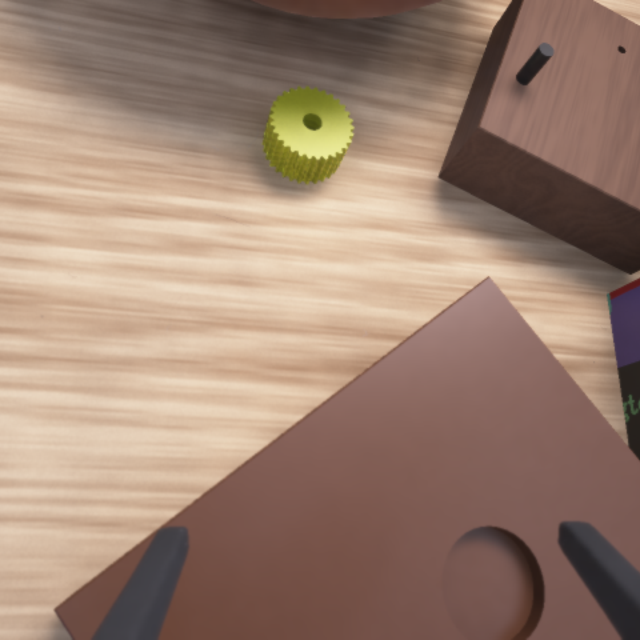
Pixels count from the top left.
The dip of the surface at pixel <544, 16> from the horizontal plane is 0 deg.
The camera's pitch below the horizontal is 66 deg.
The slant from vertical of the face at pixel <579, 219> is 0 deg.
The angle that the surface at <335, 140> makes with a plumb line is 90 deg.
